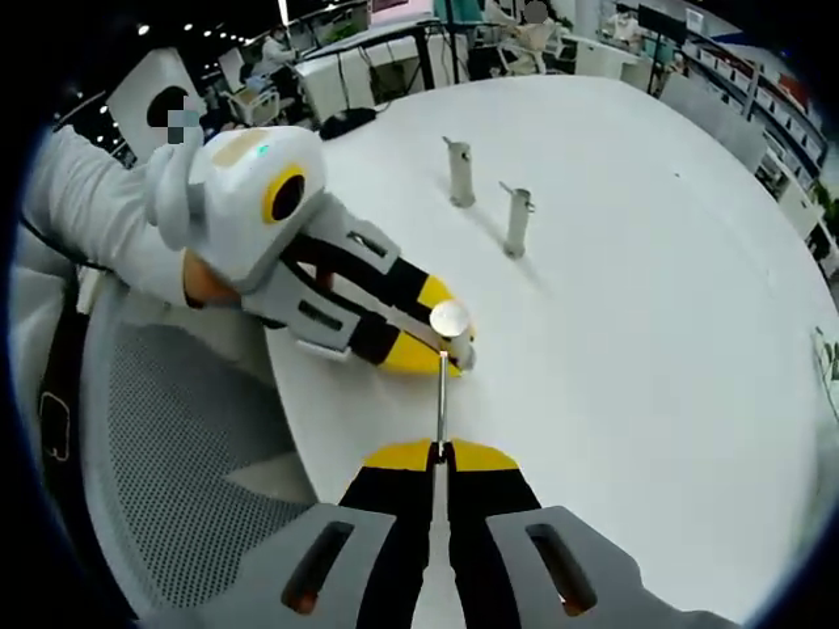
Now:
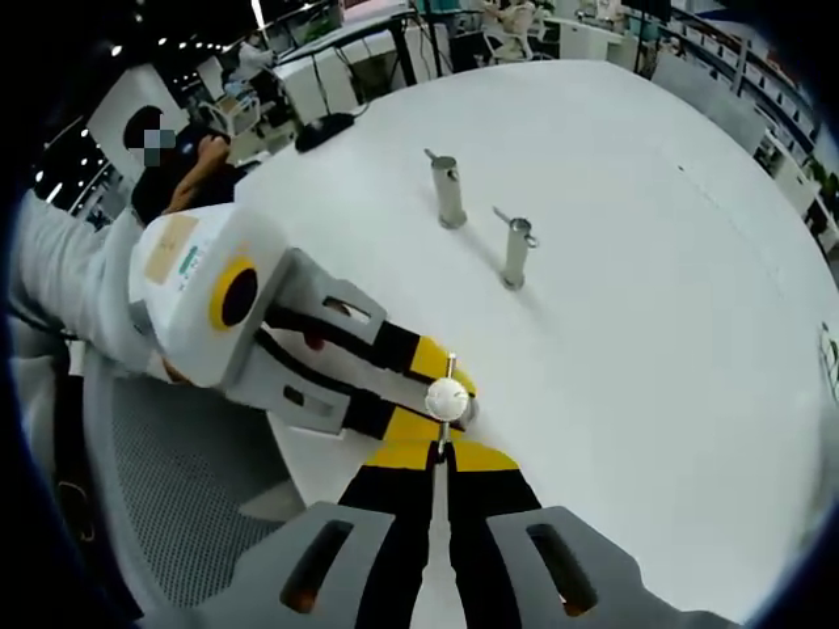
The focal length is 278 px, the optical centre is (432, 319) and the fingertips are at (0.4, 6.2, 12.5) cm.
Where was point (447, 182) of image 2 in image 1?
[461, 163]
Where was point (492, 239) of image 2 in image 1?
[496, 214]
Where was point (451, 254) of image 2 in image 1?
[460, 227]
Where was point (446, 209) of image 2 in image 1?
[457, 189]
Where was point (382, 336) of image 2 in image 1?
[395, 269]
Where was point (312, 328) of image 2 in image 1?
[337, 255]
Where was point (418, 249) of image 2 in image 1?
[431, 221]
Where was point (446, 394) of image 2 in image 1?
[451, 314]
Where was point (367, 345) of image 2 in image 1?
[381, 274]
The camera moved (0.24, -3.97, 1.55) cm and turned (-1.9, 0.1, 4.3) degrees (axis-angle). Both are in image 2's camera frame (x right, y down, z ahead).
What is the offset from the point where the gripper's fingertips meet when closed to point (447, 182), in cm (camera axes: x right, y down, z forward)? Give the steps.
Match in image 1: (461, 163)
Lens distortion: too large to triangulate
Depth by eye: about 18.9 cm
Right of the camera: about 1.2 cm
Down from the camera: about -10.2 cm
Offset = (right, down, depth) - fingertips = (1.2, -10.2, 18.9) - (0.4, 6.2, 12.5) = (0.8, -16.4, 6.4) cm
Between the fingers? no
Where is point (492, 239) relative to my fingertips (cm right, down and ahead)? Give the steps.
Match in image 1: (496, 214)
Lens distortion: too large to triangulate
Depth by eye: about 22.2 cm
Right of the camera: about 5.0 cm
Down from the camera: about -6.7 cm
Offset = (right, down, depth) - fingertips = (5.0, -6.7, 22.2) - (0.4, 6.2, 12.5) = (4.6, -12.9, 9.7) cm
Between the fingers? no
